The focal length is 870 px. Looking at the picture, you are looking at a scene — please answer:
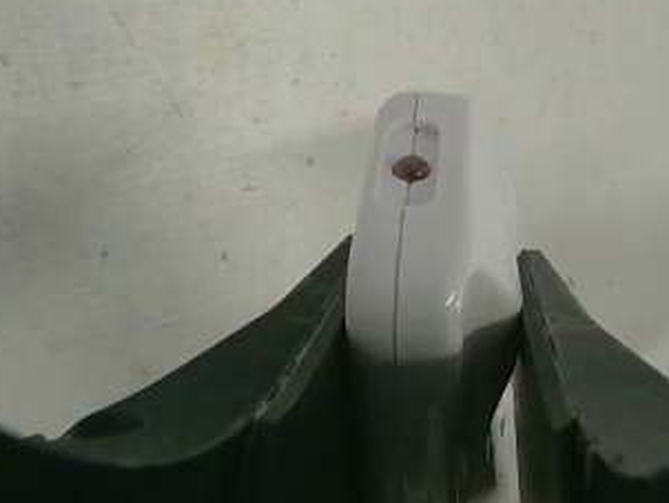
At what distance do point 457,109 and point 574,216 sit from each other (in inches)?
11.47

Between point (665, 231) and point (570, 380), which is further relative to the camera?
point (665, 231)

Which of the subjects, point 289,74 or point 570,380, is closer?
point 570,380

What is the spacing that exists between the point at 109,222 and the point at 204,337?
0.046 m

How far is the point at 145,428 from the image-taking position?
77mm

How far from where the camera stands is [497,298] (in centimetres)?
11.5

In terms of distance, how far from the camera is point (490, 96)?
330mm

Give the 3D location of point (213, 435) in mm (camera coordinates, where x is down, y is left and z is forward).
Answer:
(14, 9, 73)

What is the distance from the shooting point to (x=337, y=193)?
10.96 inches

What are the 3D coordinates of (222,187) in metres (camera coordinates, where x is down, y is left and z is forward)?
(-0.018, 0.030, 0.244)

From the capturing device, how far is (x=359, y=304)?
0.357 ft

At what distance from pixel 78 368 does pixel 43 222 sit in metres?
0.038

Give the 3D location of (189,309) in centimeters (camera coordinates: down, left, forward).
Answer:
(1.5, 3.8, 24.5)

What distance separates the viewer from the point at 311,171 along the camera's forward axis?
0.268 metres

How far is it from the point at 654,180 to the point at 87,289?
339 mm

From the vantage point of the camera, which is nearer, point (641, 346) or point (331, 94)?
point (331, 94)

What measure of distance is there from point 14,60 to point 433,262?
12.7cm

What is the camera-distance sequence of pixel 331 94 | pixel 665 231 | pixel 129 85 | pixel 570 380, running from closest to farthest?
pixel 570 380 < pixel 129 85 < pixel 331 94 < pixel 665 231

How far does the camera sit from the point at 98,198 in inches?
8.58

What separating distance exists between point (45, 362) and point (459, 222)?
0.137 metres

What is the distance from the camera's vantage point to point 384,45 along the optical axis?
28.0cm

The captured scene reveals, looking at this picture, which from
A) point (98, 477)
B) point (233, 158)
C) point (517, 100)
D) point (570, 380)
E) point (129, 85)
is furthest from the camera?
point (517, 100)

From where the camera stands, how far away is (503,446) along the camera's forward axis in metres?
0.140
